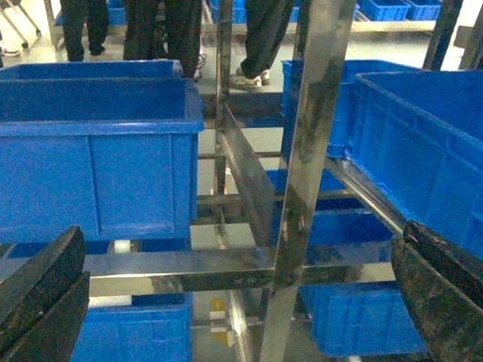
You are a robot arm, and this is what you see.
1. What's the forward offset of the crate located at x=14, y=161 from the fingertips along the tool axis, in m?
0.306 m.
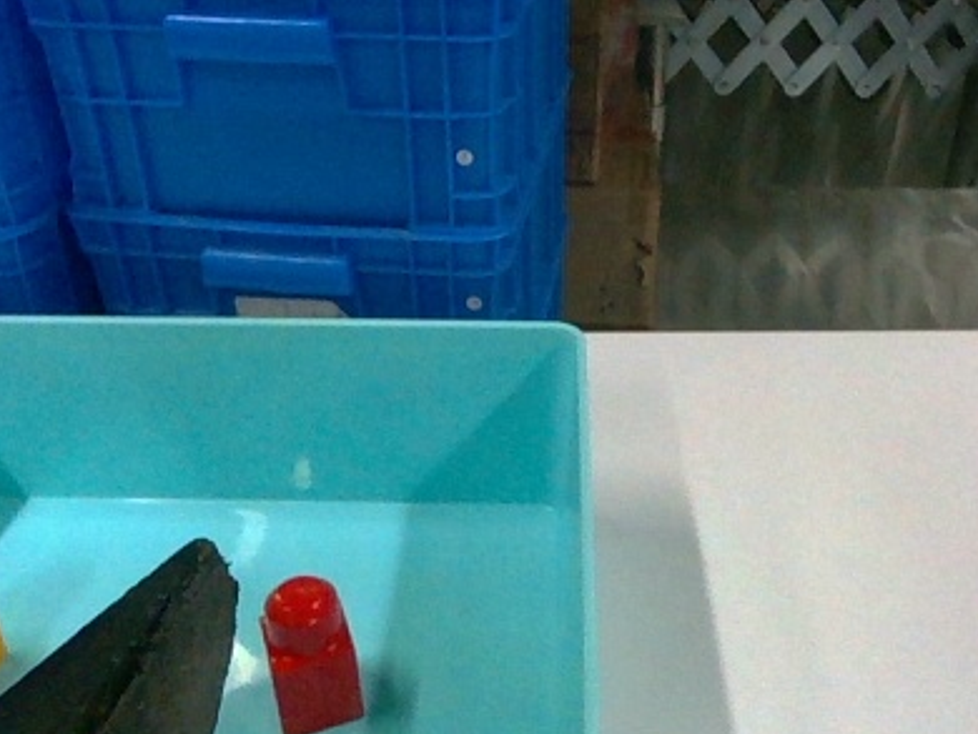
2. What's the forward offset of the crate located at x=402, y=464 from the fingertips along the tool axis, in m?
0.311 m.
